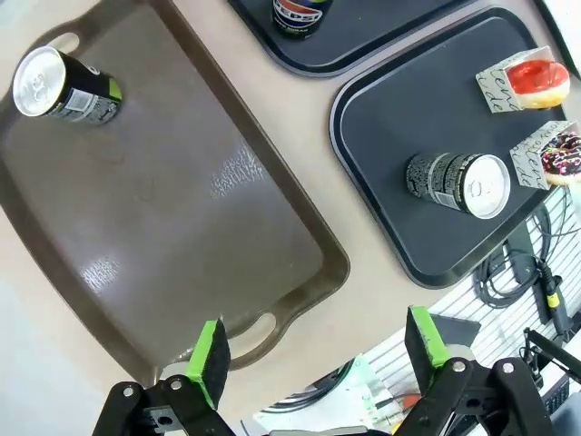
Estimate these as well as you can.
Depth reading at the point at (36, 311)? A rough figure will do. 32 centimeters.
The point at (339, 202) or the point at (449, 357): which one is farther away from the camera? The point at (339, 202).
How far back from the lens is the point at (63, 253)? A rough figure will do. 31 centimeters.
